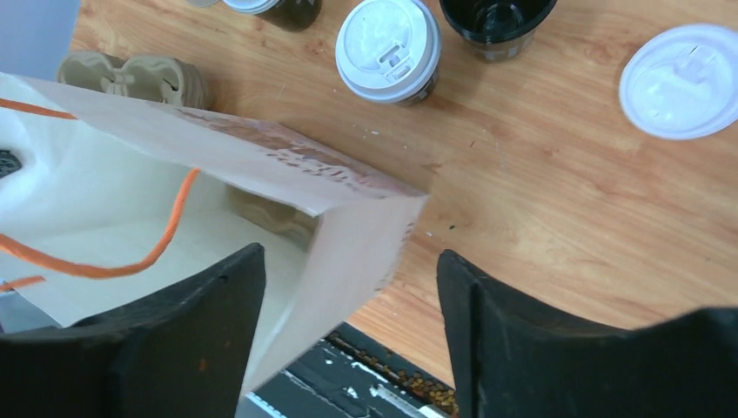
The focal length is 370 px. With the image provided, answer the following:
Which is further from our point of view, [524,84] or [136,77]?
[136,77]

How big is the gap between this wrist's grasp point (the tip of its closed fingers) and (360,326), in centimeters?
30.5

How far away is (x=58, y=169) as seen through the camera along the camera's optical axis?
23.9 centimetres

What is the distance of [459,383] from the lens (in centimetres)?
11.2

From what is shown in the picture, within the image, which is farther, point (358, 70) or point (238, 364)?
point (358, 70)

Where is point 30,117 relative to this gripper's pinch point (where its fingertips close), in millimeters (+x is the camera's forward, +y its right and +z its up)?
(68, -191, 71)

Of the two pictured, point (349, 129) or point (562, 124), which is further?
point (349, 129)

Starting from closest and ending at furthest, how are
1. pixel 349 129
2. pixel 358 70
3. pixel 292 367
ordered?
pixel 358 70
pixel 349 129
pixel 292 367

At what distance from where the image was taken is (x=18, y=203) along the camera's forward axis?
0.780ft

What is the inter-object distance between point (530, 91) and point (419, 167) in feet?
0.426

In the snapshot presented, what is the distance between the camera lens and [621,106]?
329 mm

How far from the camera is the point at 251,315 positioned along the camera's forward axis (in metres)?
0.130

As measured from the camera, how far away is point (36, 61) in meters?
0.607

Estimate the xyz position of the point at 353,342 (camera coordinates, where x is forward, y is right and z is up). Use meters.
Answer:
(0.439, -0.013, -0.160)

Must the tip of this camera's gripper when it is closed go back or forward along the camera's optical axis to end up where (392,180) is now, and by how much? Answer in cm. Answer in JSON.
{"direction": "forward", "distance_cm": 22.9}

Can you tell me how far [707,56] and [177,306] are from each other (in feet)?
1.381

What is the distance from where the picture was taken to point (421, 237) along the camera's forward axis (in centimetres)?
40.2

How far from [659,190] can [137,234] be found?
1.466 ft

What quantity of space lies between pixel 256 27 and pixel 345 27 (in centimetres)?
20.2

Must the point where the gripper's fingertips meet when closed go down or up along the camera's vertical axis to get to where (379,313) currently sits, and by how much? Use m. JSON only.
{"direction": "down", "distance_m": 0.102}

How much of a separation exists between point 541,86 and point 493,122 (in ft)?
0.177

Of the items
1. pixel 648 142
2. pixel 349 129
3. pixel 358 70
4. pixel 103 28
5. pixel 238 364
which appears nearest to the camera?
pixel 238 364

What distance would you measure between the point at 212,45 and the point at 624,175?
0.494m

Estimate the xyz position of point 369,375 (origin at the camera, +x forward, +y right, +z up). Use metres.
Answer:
(0.429, 0.005, -0.195)

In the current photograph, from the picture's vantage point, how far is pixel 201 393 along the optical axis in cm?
9.3

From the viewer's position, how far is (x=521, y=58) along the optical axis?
363mm

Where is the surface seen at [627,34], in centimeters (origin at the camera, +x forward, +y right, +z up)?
(33.3, 23.7, 15.5)
